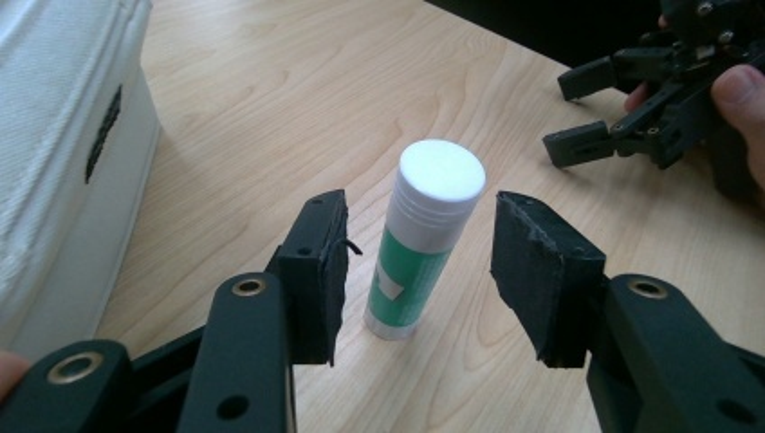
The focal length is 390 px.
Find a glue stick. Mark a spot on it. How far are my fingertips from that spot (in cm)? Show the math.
Where the fingertips would meet: at (417, 223), depth ≈ 11.2 cm
Glue stick: at (424, 244), depth ≈ 12.0 cm
Ahead = object depth − fingertip depth = 12.0 − 11.2 = 0.8 cm
Right of the fingertips ≈ 0.3 cm
Down from the fingertips ≈ 0.6 cm
Distance = √(ahead² + right² + down²) = √(0.8² + 0.3² + 0.6²) = 1.0 cm
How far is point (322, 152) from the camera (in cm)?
25.0
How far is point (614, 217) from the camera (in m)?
0.252
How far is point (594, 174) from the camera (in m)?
0.278
